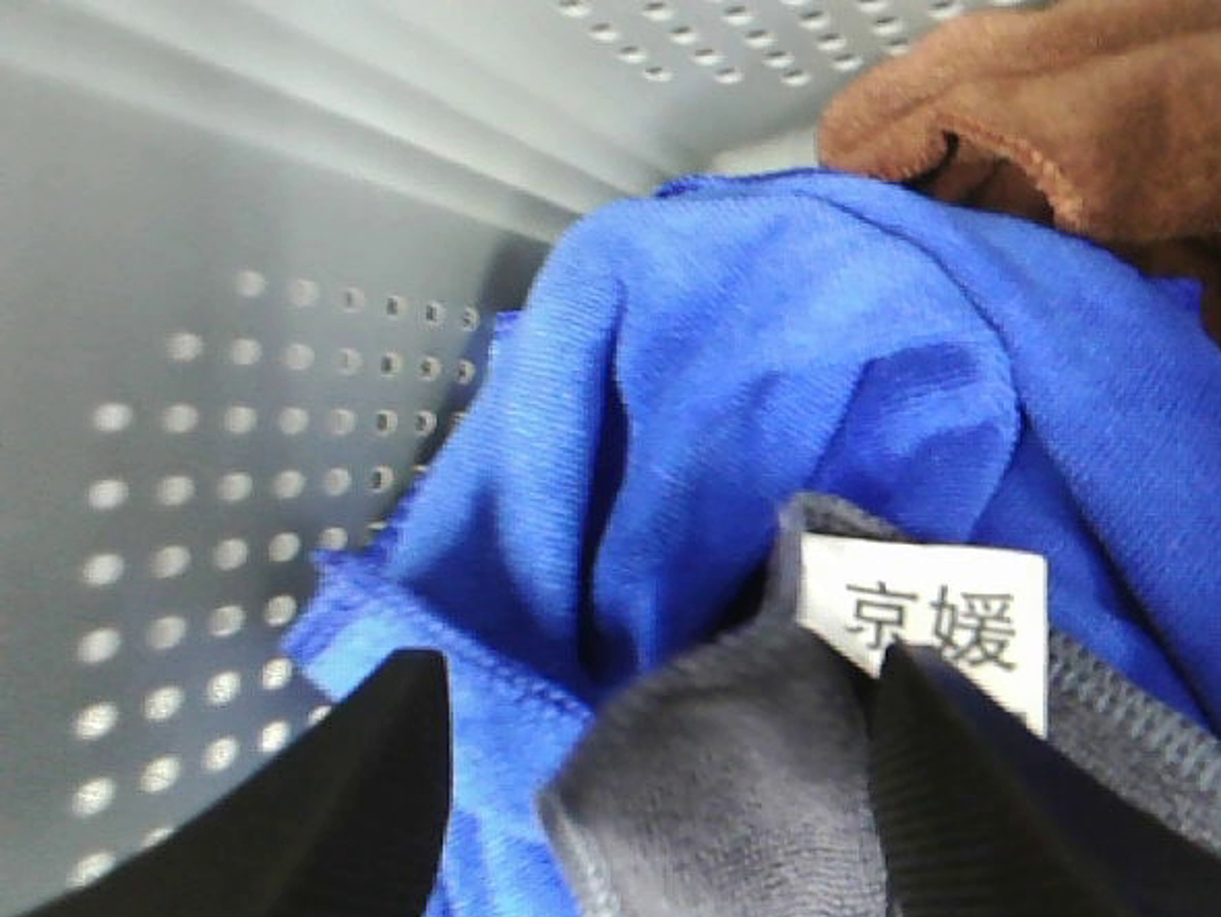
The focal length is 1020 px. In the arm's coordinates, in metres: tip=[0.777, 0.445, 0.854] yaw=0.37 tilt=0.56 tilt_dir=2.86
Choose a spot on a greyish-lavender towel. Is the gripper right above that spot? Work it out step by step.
Greyish-lavender towel: at (715, 818)
Spot straight below the gripper: (699, 695)
Gap right in the picture ≈ 0.001 m
Gap up in the picture ≈ -0.017 m
Picture right, in the arm's axes = (cos(yaw), sin(yaw)) = (cos(0.37), sin(0.37)) = (0.932, 0.362)
Picture up, in the arm's axes = (-sin(yaw), cos(yaw)) = (-0.362, 0.932)
Move = gap right × picture right + gap up × picture up = 0.001 × (0.932, 0.362) + (-0.017) × (-0.362, 0.932) = (0.007, -0.015) m
Target = tip + move = (0.777, 0.445) + (0.007, -0.015) = (0.784, 0.430) m
Length of the move = √(0.007² + (-0.015)²) = 0.017 m
Lined up (within 0.02 m)? 0.017 < 0.02, so yes
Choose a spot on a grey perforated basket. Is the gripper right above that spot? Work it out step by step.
Grey perforated basket: at (187, 313)
Spot straight below the gripper: (699, 695)
Gap right in the picture ≈ -0.073 m
Gap up in the picture ≈ 0.049 m
Picture right, in the arm's axes = (cos(yaw), sin(yaw)) = (cos(0.37), sin(0.37)) = (0.932, 0.362)
Picture up, in the arm's axes = (-sin(yaw), cos(yaw)) = (-0.362, 0.932)
Move = gap right × picture right + gap up × picture up = -0.073 × (0.932, 0.362) + 0.049 × (-0.362, 0.932) = (-0.086, 0.019) m
Target = tip + move = (0.777, 0.445) + (-0.086, 0.019) = (0.691, 0.464) m
Length of the move = √((-0.086)² + 0.019²) = 0.088 m
Lined up (within 0.02 m)? 0.088 ≥ 0.02, so no
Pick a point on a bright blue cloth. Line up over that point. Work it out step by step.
Bright blue cloth: at (830, 394)
Spot straight below the gripper: (699, 695)
Gap right in the picture ≈ 0.007 m
Gap up in the picture ≈ 0.040 m
Picture right, in the arm's axes = (cos(yaw), sin(yaw)) = (cos(0.37), sin(0.37)) = (0.932, 0.362)
Picture up, in the arm's axes = (-sin(yaw), cos(yaw)) = (-0.362, 0.932)
Move = gap right × picture right + gap up × picture up = 0.007 × (0.932, 0.362) + 0.040 × (-0.362, 0.932) = (-0.008, 0.040) m
Target = tip + move = (0.777, 0.445) + (-0.008, 0.040) = (0.769, 0.485) m
Length of the move = √((-0.008)² + 0.040²) = 0.041 m
Lined up already (within 0.02 m)? 0.041 ≥ 0.02, so no
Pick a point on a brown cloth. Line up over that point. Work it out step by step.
Brown cloth: at (1118, 123)
Spot straight below the gripper: (699, 695)
Gap right in the picture ≈ 0.045 m
Gap up in the picture ≈ 0.086 m
Picture right, in the arm's axes = (cos(yaw), sin(yaw)) = (cos(0.37), sin(0.37)) = (0.932, 0.362)
Picture up, in the arm's axes = (-sin(yaw), cos(yaw)) = (-0.362, 0.932)
Move = gap right × picture right + gap up × picture up = 0.045 × (0.932, 0.362) + 0.086 × (-0.362, 0.932) = (0.011, 0.096) m
Target = tip + move = (0.777, 0.445) + (0.011, 0.096) = (0.788, 0.541) m
Length of the move = √(0.011² + 0.096²) = 0.097 m
Lined up already (within 0.02 m)? 0.097 ≥ 0.02, so no
